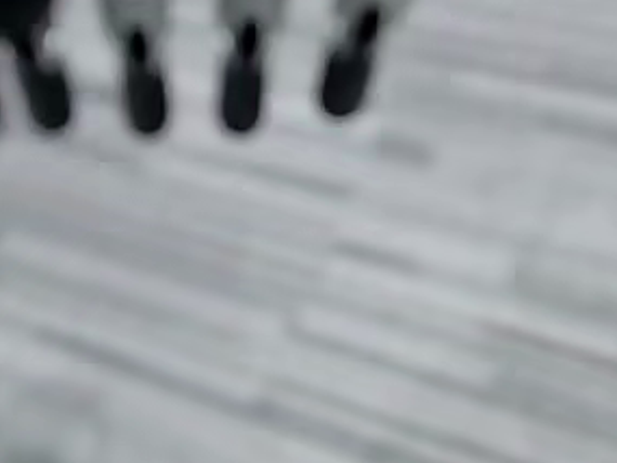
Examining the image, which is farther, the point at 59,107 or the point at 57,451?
the point at 57,451

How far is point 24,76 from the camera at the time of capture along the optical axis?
14.5 cm

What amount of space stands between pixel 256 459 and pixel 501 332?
0.22m

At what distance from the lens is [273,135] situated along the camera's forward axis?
0.66 metres

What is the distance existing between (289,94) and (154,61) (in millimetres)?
536

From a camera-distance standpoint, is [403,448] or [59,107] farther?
[403,448]

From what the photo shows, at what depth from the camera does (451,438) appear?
0.55 metres

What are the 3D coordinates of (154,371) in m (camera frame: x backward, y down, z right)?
(-0.580, 0.122, -0.133)

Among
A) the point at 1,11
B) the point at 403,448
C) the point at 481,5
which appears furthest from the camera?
the point at 481,5

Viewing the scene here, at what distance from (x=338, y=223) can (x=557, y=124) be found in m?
0.21

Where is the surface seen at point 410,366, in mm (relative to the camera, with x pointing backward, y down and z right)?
(-573, 110, 80)

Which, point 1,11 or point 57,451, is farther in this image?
point 57,451

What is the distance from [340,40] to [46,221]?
1.879 feet

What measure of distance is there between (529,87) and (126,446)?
0.48m

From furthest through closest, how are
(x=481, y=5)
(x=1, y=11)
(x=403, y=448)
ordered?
(x=481, y=5), (x=403, y=448), (x=1, y=11)

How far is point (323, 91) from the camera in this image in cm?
15.3

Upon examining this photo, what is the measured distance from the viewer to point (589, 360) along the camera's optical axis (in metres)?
0.57

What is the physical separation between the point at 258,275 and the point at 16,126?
0.32m

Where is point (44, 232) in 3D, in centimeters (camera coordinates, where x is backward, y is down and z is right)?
(-63.9, 0.1, -25.8)

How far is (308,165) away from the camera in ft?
2.11

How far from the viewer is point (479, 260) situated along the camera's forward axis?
0.60 metres

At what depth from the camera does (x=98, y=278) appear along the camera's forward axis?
617 millimetres

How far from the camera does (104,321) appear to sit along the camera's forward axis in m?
0.60
